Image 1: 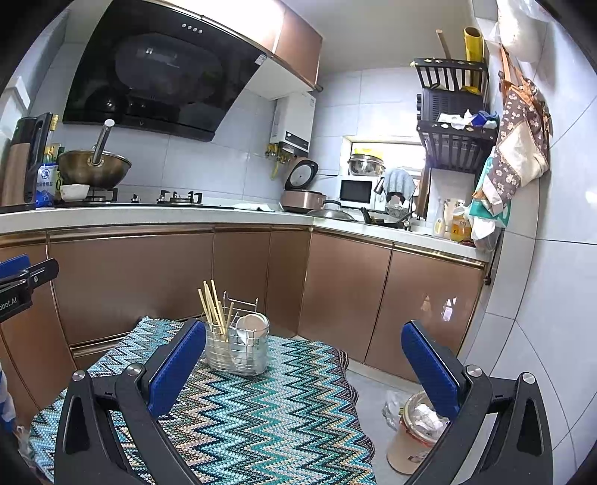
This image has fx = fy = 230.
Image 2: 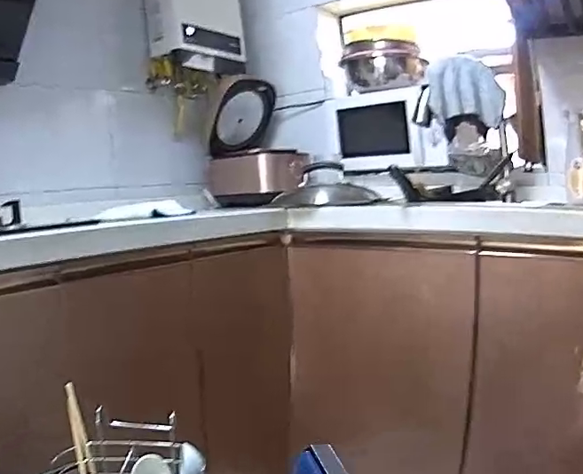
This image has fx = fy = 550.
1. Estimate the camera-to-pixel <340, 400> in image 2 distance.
122.2cm
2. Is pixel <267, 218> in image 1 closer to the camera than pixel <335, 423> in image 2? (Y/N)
Y
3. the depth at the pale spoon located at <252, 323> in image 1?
44.9cm
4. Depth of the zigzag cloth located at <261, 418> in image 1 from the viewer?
34.1cm
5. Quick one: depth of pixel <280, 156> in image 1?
162.1cm
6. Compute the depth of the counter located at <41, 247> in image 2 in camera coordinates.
73.6cm
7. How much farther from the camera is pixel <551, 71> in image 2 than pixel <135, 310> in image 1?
84.5cm
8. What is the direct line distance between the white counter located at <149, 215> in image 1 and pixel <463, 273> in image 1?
117.7cm
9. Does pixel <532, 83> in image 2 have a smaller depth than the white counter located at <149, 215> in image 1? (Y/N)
N
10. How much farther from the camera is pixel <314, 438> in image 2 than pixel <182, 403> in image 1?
94.1cm
